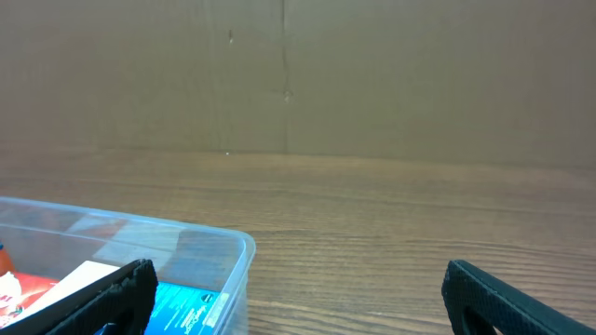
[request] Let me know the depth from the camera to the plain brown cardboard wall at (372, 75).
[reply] ~555 mm
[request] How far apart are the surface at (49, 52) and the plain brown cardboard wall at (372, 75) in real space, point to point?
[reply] ~657 mm
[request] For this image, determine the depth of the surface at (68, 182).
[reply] ~542 mm
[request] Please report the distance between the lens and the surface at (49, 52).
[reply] ~618 mm
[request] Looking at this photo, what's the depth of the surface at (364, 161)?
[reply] ~608 mm
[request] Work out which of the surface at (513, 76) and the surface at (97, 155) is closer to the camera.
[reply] the surface at (513, 76)
